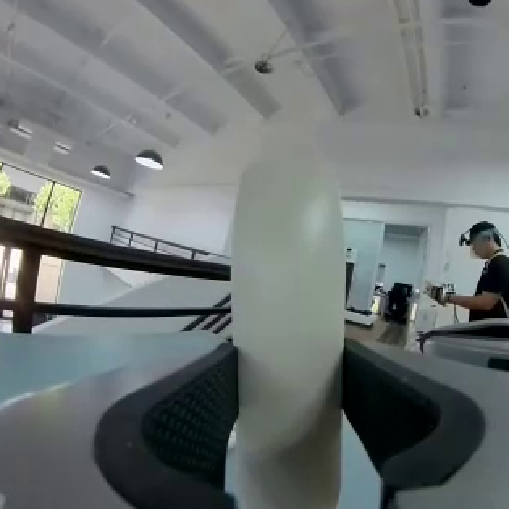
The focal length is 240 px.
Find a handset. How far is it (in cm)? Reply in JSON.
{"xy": [285, 346], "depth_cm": 8.4}
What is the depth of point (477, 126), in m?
2.61
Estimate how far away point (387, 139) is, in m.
3.18
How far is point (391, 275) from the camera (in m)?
5.26
